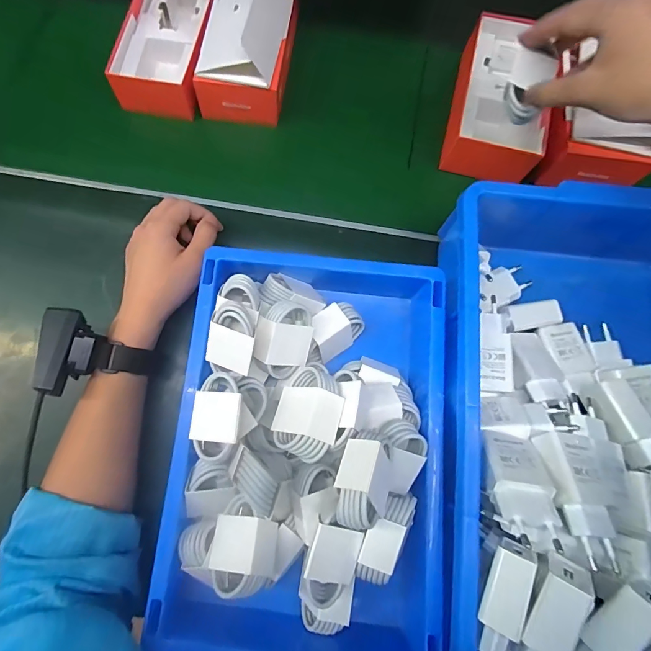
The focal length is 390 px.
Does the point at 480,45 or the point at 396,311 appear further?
the point at 480,45

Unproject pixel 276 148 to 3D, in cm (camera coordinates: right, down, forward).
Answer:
(-6.9, -24.4, 52.5)

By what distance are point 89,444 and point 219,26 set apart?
44.3 centimetres

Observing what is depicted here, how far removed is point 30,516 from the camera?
0.275 meters

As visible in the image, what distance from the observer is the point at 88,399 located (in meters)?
0.314

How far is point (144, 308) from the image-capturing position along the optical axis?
0.336 metres

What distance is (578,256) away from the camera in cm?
42.2

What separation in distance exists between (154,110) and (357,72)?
26.0cm

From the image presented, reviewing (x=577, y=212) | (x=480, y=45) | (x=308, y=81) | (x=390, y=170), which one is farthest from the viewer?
(x=390, y=170)

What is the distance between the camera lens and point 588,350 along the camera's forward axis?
0.392 m

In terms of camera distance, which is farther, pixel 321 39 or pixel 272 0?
pixel 321 39

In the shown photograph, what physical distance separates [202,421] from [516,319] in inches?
11.35

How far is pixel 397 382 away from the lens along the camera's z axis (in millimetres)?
359

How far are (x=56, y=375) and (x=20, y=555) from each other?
0.128 metres

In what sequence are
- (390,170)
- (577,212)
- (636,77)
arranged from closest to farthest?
(636,77), (577,212), (390,170)

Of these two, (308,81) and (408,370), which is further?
(308,81)

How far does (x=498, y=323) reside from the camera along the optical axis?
34.7cm

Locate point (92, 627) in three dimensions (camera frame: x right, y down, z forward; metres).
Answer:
(-0.152, 0.195, 0.249)

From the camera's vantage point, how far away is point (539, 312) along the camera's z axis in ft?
1.248

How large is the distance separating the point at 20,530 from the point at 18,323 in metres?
0.205

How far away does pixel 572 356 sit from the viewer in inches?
15.01

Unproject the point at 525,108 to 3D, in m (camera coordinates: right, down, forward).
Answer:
(0.173, -0.192, 0.362)

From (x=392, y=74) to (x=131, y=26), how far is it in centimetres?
31.9
